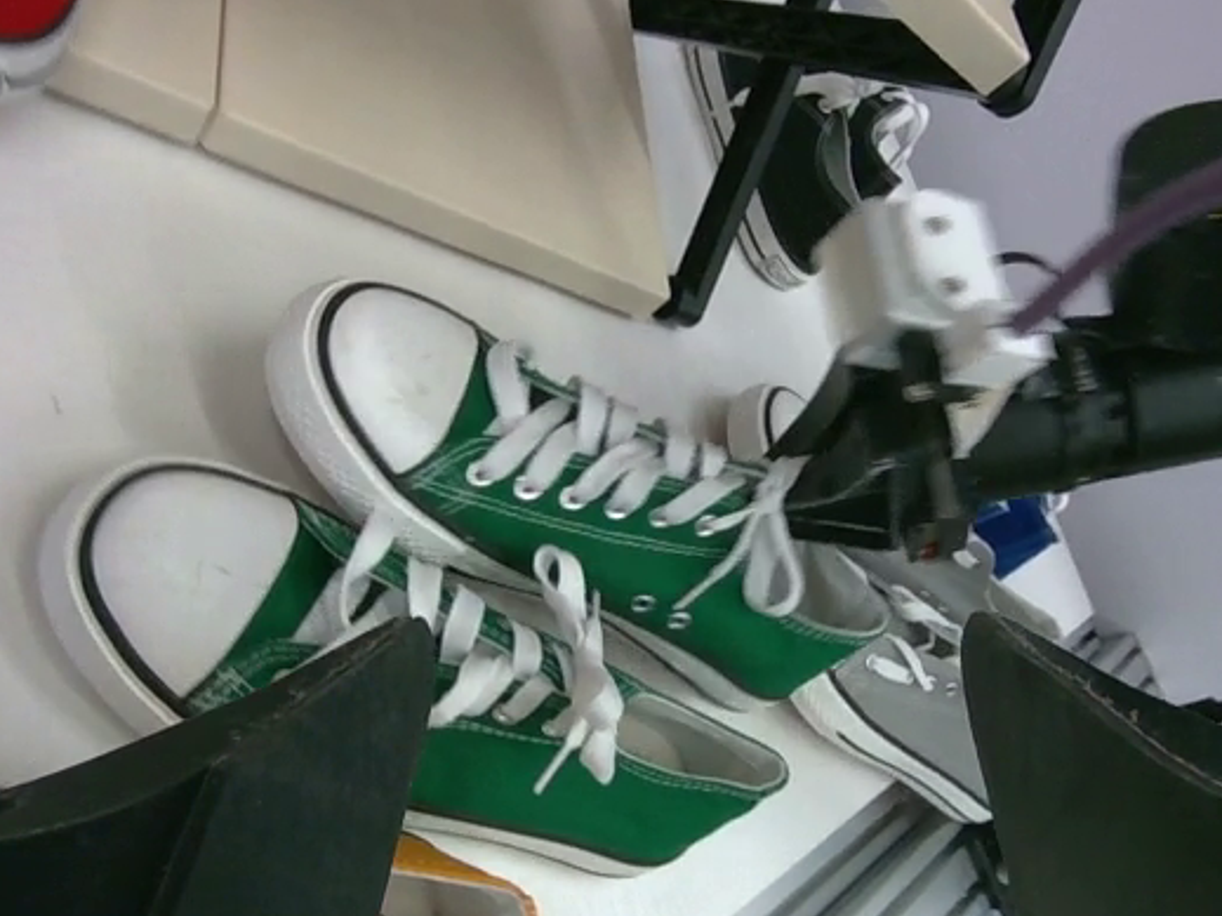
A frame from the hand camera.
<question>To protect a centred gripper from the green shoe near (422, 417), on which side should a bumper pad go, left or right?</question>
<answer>Left</answer>
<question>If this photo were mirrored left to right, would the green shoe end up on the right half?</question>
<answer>Yes</answer>
